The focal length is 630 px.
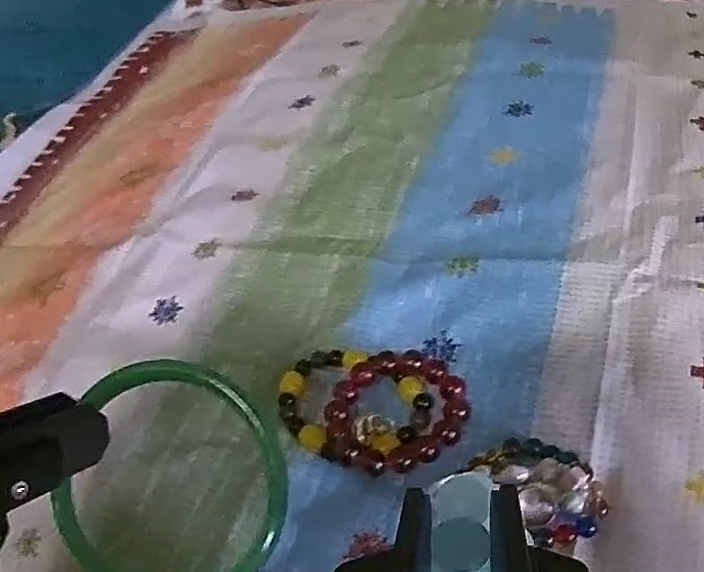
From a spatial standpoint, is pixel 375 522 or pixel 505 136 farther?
pixel 505 136

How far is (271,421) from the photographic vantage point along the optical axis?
32.7 cm

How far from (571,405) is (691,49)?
392 mm

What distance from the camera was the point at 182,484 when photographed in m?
0.308

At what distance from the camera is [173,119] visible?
602 millimetres

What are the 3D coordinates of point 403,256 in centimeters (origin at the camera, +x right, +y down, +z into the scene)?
(3.1, -1.8, 38.7)

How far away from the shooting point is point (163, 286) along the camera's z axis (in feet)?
1.398

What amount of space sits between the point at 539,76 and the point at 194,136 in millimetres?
308

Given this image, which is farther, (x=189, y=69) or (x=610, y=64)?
(x=189, y=69)

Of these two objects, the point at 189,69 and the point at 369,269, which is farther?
the point at 189,69

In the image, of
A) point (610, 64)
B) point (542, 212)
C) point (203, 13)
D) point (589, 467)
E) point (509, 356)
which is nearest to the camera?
point (589, 467)

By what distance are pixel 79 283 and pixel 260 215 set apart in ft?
0.495

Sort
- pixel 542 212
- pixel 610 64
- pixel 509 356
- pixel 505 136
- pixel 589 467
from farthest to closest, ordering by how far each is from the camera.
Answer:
pixel 610 64 > pixel 505 136 > pixel 542 212 > pixel 509 356 > pixel 589 467

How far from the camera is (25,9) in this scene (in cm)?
73.5

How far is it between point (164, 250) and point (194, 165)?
104 mm

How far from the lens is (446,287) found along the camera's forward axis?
357 mm

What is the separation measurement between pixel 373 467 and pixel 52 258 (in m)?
0.354

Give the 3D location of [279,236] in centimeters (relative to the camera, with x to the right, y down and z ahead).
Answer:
(-5.0, -3.4, 43.2)

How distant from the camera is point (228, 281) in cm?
41.4

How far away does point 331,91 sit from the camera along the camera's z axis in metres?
0.548

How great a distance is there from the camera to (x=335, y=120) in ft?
1.684

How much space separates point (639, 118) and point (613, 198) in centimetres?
9.9

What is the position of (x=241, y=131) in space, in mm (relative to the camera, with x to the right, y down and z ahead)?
(-100, -136, 541)
